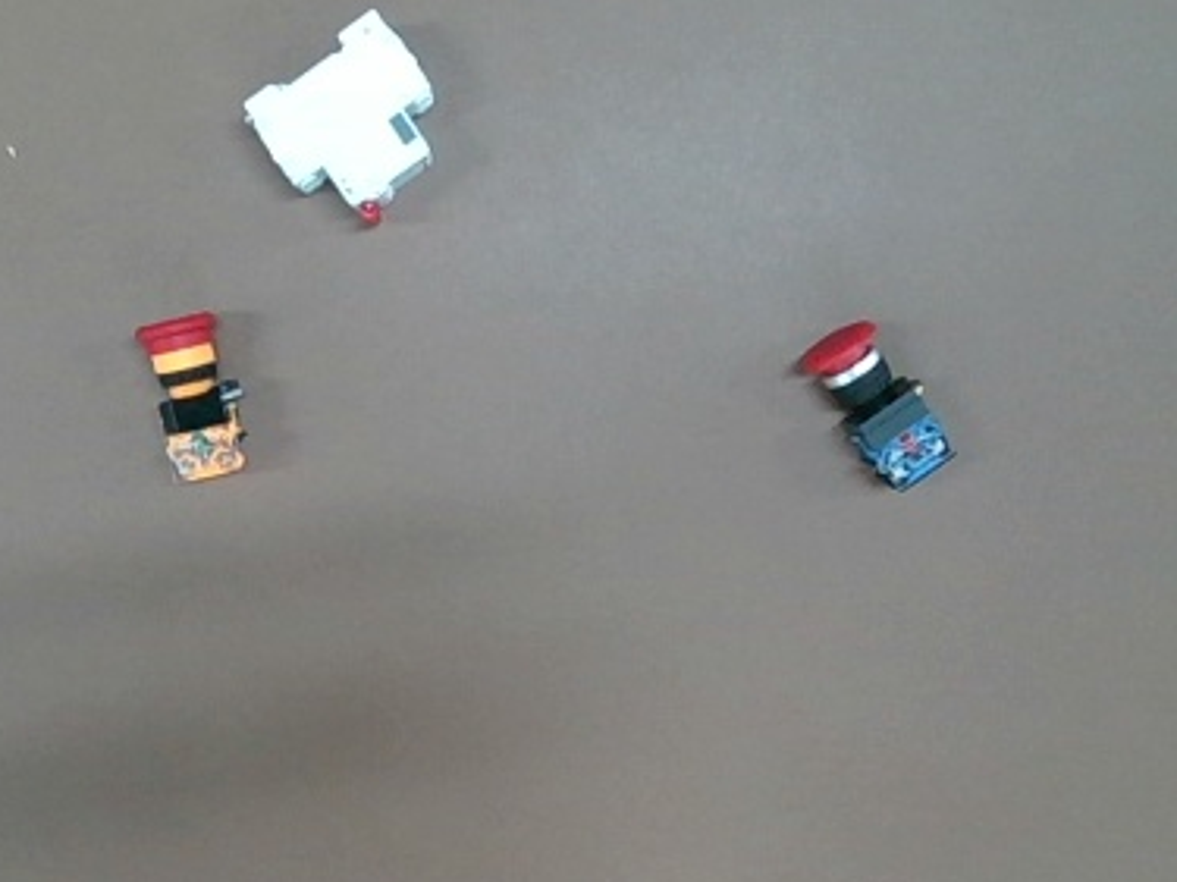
Prompt: Teleop here, how wide is the white breaker so I can set the jaws?
Response: About 0.078 metres across.

Prompt: What's the depth to the white breaker?
Response: Roughly 0.546 metres.

Prompt: Report the depth value at the red push button at [883, 403].
Response: It's roughly 0.577 metres from the lens.

Prompt: Depth to the orange-striped button at [196, 397], please.
Response: 0.573 metres, roughly.

